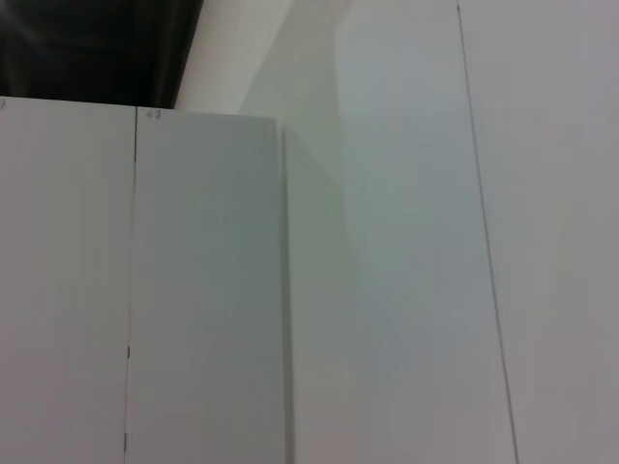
(1) Let me know whether the surface at (385,155) is farther from the camera than 200 centimetres. Return a boolean.
Solution: False
(2) How do the surface at (501,119) and the surface at (114,361) compare, which is closer to the camera?
Solution: The surface at (501,119).
(3) Order the surface at (514,411) and the surface at (384,444) by distance to the camera: which is closest?
Solution: The surface at (514,411).
(4) Let me check the distance from the surface at (398,362) to the surface at (514,411). Give it in cm.
Solution: Roughly 25 centimetres.
(5) From this vantage point, how far off is the surface at (420,230)? Give it in cm.
Solution: Roughly 82 centimetres.
(6) Report the depth value at the surface at (398,362). Give it in cm.
Solution: Roughly 87 centimetres.
